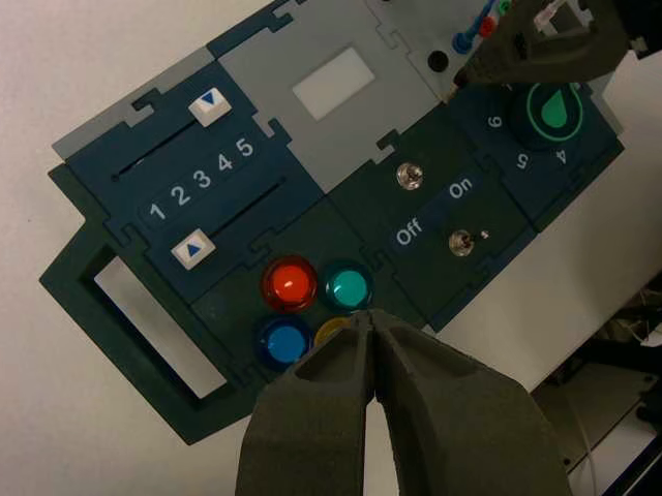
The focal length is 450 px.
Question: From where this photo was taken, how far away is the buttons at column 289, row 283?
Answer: 9.6 inches

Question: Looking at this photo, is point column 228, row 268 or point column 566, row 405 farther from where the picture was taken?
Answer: point column 566, row 405

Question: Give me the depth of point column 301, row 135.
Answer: 10.3 inches

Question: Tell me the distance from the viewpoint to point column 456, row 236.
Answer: 10.9 inches

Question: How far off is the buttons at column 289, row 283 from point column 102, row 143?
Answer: 4.8 inches

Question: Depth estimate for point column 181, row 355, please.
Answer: 12.6 inches

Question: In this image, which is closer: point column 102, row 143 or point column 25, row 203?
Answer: point column 102, row 143

